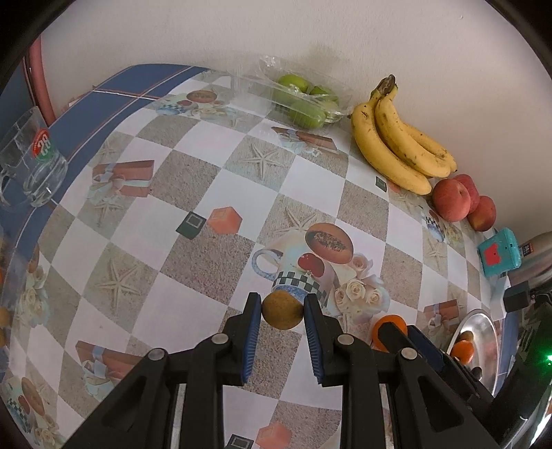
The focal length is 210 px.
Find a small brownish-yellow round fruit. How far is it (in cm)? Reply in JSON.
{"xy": [282, 311], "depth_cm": 11.6}
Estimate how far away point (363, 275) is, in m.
0.200
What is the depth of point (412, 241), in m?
0.233
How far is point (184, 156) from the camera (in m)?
0.202
